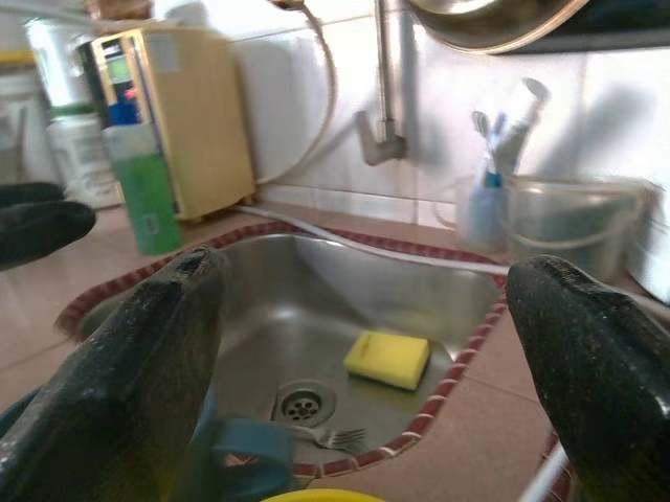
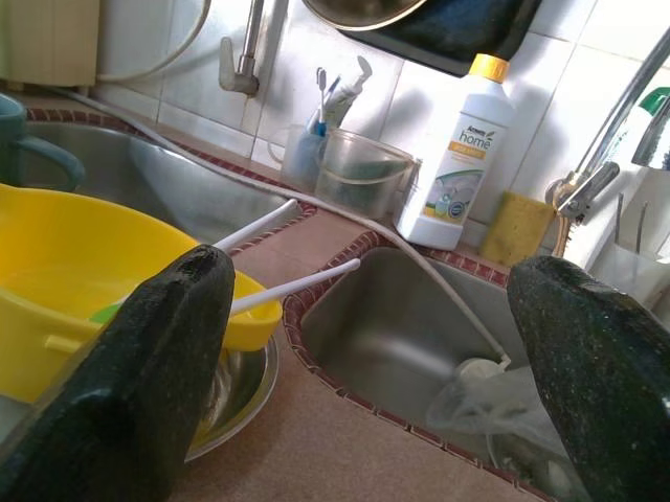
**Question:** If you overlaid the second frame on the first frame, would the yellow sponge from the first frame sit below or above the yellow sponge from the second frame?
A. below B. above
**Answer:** A.

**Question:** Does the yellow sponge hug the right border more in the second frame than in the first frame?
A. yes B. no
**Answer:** A.

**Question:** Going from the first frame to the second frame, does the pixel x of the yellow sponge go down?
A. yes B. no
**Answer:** B.

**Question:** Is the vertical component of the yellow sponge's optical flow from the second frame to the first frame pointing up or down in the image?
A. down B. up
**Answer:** A.

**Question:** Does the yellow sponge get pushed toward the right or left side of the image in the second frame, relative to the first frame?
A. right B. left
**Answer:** A.

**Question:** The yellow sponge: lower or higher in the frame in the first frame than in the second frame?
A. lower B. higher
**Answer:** A.

